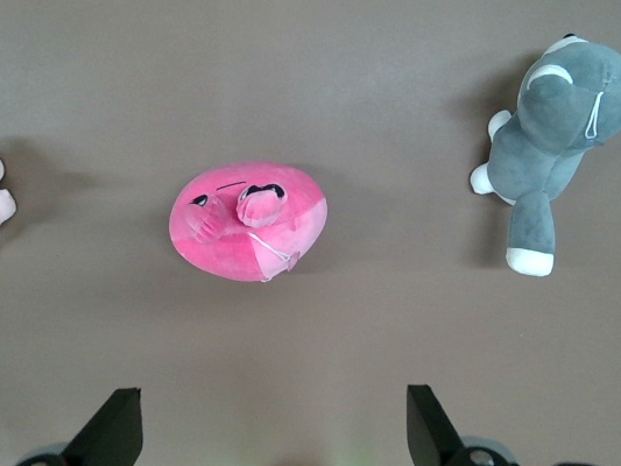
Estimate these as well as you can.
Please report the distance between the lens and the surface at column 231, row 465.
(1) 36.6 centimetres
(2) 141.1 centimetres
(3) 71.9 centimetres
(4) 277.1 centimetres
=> (3)
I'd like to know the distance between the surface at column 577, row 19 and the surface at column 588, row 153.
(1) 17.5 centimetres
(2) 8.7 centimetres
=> (1)
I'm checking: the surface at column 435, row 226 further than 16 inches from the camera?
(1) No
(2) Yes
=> (2)
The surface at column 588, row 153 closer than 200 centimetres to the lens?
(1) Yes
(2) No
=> (1)
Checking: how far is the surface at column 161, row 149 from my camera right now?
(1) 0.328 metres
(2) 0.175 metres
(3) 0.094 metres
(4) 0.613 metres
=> (4)
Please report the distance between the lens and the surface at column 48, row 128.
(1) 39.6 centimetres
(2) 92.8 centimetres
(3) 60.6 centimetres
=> (3)
